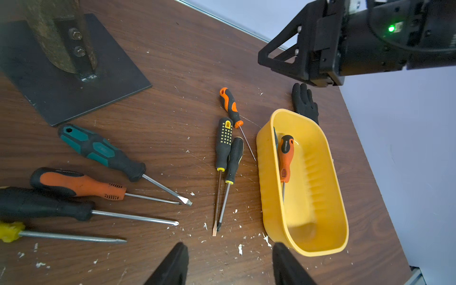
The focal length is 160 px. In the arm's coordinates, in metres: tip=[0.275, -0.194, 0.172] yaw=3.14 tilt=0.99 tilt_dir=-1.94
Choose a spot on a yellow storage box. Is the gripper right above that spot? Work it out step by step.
Yellow storage box: pixel (268, 187)
Going straight down, the gripper lands at: (174, 237)
Offset right in the picture ~ 0.141 m
Offset up in the picture ~ 0.071 m
Picture right, in the arm's axes = (cos(yaw), sin(yaw)) = (cos(3.14), sin(3.14)) = (-1.000, 0.002)
Picture up, in the arm's axes = (-sin(yaw), cos(yaw)) = (-0.002, -1.000)
Move = offset right * picture right + offset up * picture up = 0.141 * (-1.000, 0.002) + 0.071 * (-0.002, -1.000) = (-0.141, -0.071) m
Goal = tip + move = (0.275, -0.194) + (-0.141, -0.071) = (0.134, -0.265) m
Length of the move = sqrt((-0.141)**2 + (-0.071)**2) = 0.158 m
Lined up (within 0.02 m)? 0.158 >= 0.02, so no
